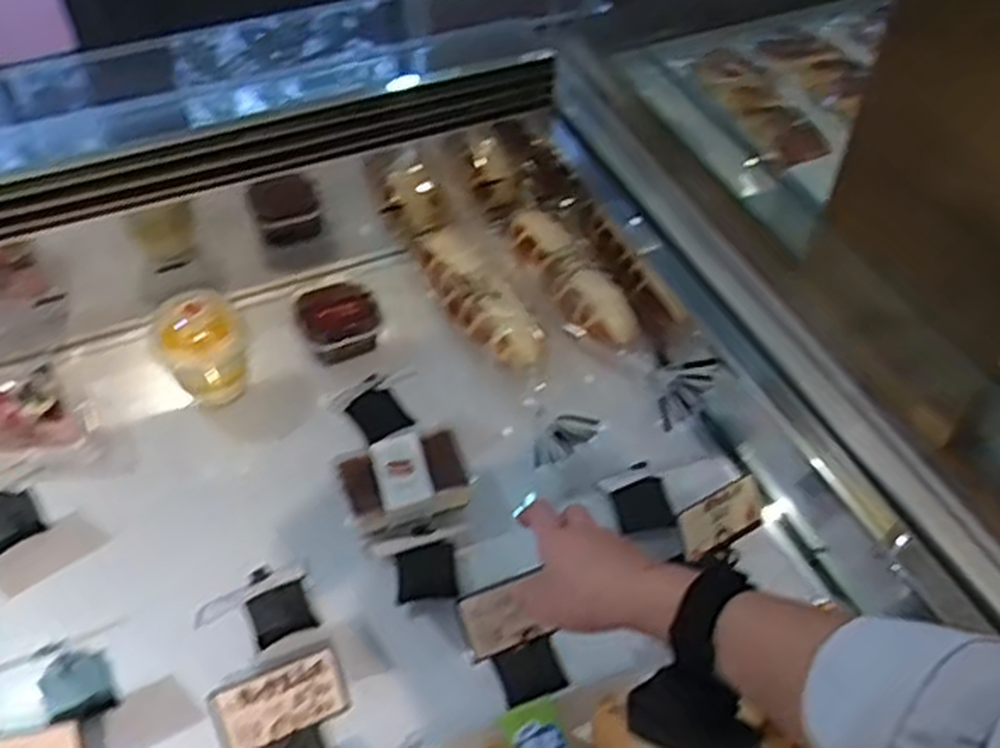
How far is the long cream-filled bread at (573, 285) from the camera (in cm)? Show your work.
Edge pixels: (516, 212), (629, 345)
True size ≈ 18.8 cm
Apparent size = √((629 - 516)² + (345 - 212)²) = 175 px
Focal length ≈ 950 px
Depth = focal length · true size / apparent size = 950 · 18.8 / 175 = 102.1 cm
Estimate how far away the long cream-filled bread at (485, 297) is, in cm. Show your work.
Edge pixels: (421, 235), (535, 364)
True size ≈ 18.0 cm
Apparent size = √((535 - 421)² + (364 - 235)²) = 172 px
Depth = focal length · true size / apparent size = 950 · 18.0 / 172 = 99.4 cm
